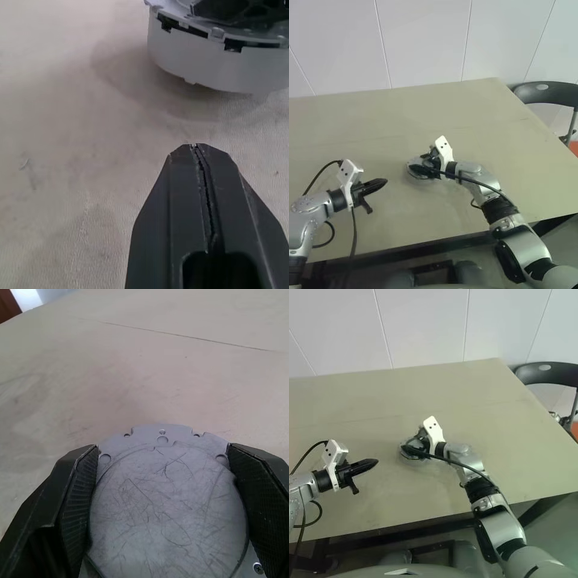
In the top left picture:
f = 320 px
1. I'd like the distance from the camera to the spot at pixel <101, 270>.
11.0 centimeters from the camera.
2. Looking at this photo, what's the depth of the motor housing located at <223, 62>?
The motor housing located at <223, 62> sits about 13.9 centimeters away.
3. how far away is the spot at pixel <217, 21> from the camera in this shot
13.5 centimeters or so.
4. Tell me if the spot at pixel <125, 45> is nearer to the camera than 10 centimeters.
No
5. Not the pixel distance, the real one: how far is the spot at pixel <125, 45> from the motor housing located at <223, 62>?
Around 7.4 centimeters.
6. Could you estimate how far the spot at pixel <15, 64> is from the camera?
Close to 17.2 centimeters.
